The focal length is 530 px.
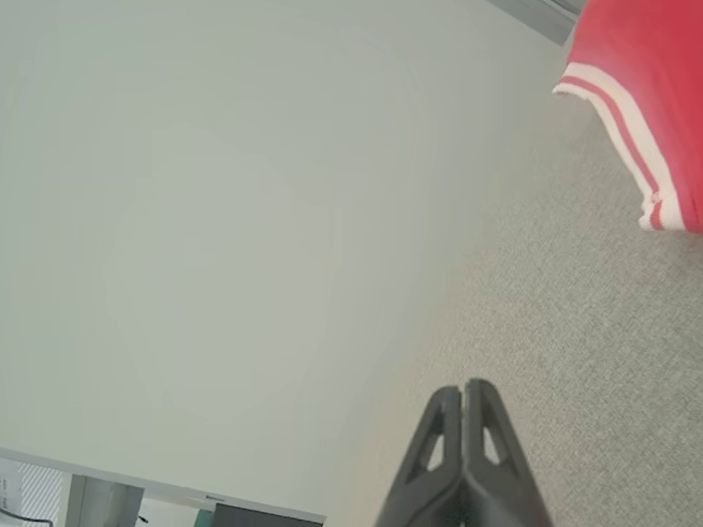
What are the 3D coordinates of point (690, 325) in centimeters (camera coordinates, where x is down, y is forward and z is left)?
(2.1, 16.7, -11.9)

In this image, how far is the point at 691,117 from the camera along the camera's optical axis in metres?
0.163

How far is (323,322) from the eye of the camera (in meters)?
0.826

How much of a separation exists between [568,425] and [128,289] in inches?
27.74

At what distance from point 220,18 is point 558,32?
16.22 inches

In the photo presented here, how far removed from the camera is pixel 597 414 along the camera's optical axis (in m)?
0.198

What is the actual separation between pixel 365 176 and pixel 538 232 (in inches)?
18.10

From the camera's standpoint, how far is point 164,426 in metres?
0.877

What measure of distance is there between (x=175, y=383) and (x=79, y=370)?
128mm

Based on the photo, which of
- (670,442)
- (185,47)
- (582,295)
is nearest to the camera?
(670,442)

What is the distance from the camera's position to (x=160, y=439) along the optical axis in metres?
0.884

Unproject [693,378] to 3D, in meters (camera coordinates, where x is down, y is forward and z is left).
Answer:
(0.039, 0.159, -0.115)

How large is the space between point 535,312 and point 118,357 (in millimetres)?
712

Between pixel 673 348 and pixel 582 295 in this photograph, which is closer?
pixel 673 348

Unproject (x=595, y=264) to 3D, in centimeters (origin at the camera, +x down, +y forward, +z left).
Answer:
(0.0, 23.7, -11.5)

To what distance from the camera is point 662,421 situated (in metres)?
0.165

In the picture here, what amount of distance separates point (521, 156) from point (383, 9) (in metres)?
0.373

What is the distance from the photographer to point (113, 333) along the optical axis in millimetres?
818

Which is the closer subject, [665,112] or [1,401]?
[665,112]

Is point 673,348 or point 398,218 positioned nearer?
point 673,348

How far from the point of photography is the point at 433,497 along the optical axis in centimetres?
7.0

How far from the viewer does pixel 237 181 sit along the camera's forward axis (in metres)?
0.749

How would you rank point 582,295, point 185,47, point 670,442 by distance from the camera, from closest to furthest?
point 670,442, point 582,295, point 185,47
